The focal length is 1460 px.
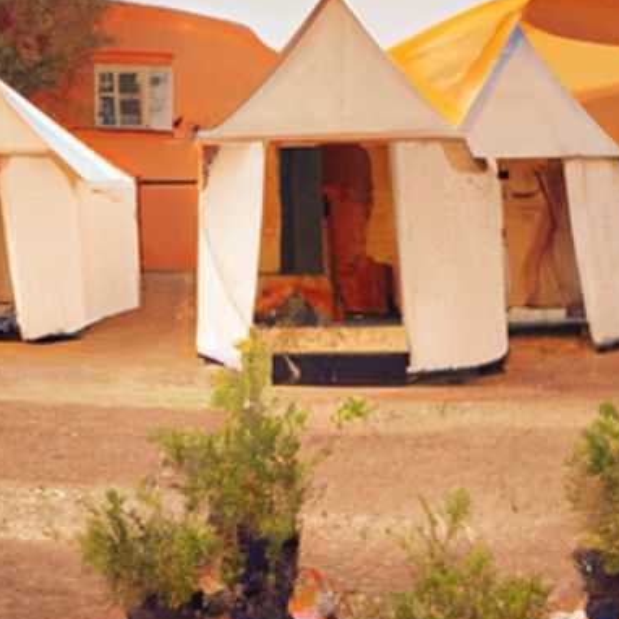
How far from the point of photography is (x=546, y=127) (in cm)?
1317

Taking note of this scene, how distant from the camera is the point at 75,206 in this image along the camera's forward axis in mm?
14006

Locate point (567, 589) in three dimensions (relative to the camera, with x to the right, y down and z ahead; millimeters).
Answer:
(1015, 1100, 5811)

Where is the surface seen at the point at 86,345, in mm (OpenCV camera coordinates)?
(-2093, 343, 13604)

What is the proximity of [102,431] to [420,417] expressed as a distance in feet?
7.15

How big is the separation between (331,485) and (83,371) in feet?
14.8

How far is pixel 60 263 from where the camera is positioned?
13.9 meters

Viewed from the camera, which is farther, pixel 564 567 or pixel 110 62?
pixel 110 62

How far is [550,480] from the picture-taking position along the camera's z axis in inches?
313

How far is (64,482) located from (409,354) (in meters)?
4.43

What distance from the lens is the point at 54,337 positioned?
13803 millimetres

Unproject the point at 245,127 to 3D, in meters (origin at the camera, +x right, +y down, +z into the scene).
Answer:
(-0.49, -1.41, 11.22)

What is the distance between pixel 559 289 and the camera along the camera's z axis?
48.7 ft

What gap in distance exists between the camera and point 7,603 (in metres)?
5.58

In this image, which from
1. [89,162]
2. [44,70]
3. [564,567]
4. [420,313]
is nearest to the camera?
[564,567]

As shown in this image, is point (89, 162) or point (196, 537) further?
point (89, 162)

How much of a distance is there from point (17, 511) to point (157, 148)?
15021mm

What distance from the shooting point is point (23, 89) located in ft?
69.1

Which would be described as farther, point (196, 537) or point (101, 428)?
point (101, 428)

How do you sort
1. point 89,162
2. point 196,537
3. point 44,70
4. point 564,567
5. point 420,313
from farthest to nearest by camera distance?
point 44,70 → point 89,162 → point 420,313 → point 564,567 → point 196,537

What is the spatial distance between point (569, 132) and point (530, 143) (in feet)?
1.54

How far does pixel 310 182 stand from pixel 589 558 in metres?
10.2

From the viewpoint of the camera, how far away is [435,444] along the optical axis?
891 cm
